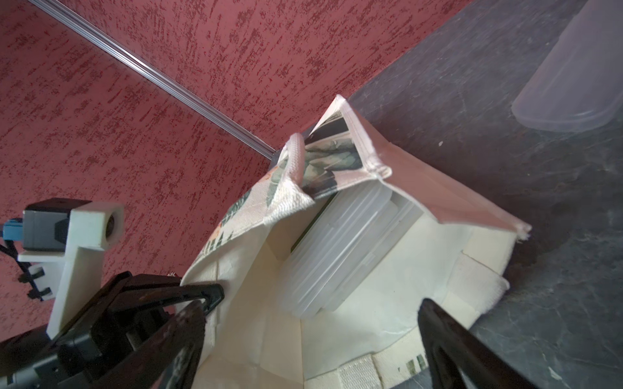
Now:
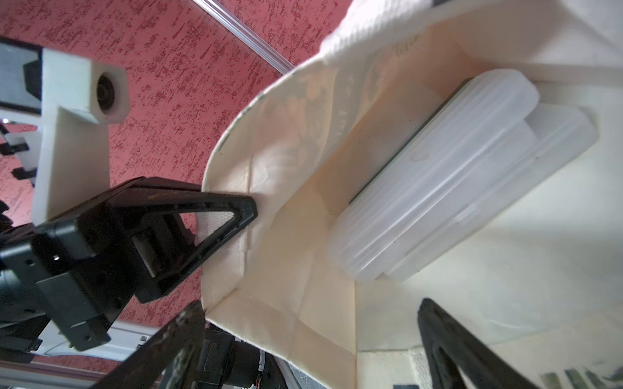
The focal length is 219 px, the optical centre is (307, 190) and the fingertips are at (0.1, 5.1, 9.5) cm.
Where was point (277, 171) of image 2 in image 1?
[238, 261]
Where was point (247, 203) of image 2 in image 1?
[216, 290]
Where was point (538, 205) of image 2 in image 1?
[405, 247]
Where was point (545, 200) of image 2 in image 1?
[408, 243]
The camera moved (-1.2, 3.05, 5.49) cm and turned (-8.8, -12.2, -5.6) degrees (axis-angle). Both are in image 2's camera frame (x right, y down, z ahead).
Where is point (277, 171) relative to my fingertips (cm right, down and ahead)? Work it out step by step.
In image 1: (238, 261)
Lens distortion: small, but non-square pixels can throw off triangulation
Depth ~ 15.1 cm
Right of the camera = (x - centre x) * depth / focal length = (277 - 307) * 15.1 / 219 = -2.1 cm
Down from the camera = (y - centre y) * depth / focal length = (171 - 190) * 15.1 / 219 = -1.3 cm
Offset = (right, down, depth) - fingertips = (-2.1, -1.3, 15.1) - (0.1, 5.1, 9.5) = (-2.2, -6.4, 5.6) cm
Would the fingertips close on that exact spot? no
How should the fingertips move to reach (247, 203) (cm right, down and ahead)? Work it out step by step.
In image 1: (216, 290)
Lens distortion: small, but non-square pixels can throw off triangulation
Depth ~ 14.9 cm
Right of the camera = (x - centre x) * depth / focal length = (247 - 307) * 14.9 / 219 = -4.1 cm
Down from the camera = (y - centre y) * depth / focal length = (203 - 190) * 14.9 / 219 = 0.9 cm
Offset = (right, down, depth) - fingertips = (-4.1, 0.9, 14.9) - (0.1, 5.1, 9.5) = (-4.2, -4.2, 5.4) cm
Would the fingertips close on that exact spot? no
